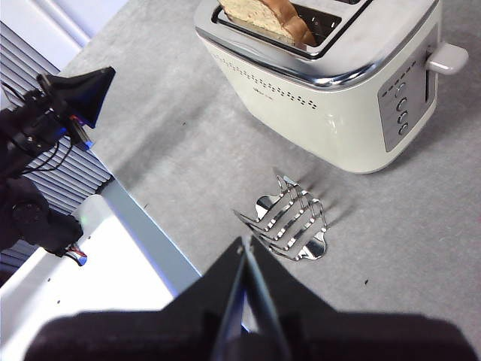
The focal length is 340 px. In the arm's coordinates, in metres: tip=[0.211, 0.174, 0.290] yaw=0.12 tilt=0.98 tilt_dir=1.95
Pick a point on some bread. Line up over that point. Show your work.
Bread: pixel (274, 18)
Where the gripper would land: (341, 347)
Offset right in the image ≈ -0.001 m
Offset up in the image ≈ 0.249 m
Image right, in the arm's axes = (cos(yaw), sin(yaw)) = (cos(0.12), sin(0.12)) = (0.993, 0.120)
Image up, in the arm's axes = (-sin(yaw), cos(yaw)) = (-0.120, 0.993)
Move = offset right · image right + offset up · image up = -0.001 · (0.993, 0.120) + 0.249 · (-0.120, 0.993) = (-0.031, 0.247) m
Target = tip + move = (0.211, 0.174) + (-0.031, 0.247) = (0.180, 0.421) m
Length of the move = √((-0.031)² + 0.247²) = 0.249 m
Lined up before the move (within 0.02 m)? 0.249 ≥ 0.02, so no
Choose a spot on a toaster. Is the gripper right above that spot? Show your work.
Toaster: pixel (353, 97)
Where the gripper would land: (341, 347)
Offset right in the image ≈ 0.053 m
Offset up in the image ≈ 0.169 m
Image right, in the arm's axes = (cos(yaw), sin(yaw)) = (cos(0.12), sin(0.12)) = (0.993, 0.120)
Image up, in the arm's axes = (-sin(yaw), cos(yaw)) = (-0.120, 0.993)
Move = offset right · image right + offset up · image up = 0.053 · (0.993, 0.120) + 0.169 · (-0.120, 0.993) = (0.032, 0.174) m
Target = tip + move = (0.211, 0.174) + (0.032, 0.174) = (0.243, 0.348) m
Length of the move = √(0.032² + 0.174²) = 0.177 m
Lined up (within 0.02 m)? 0.177 ≥ 0.02, so no
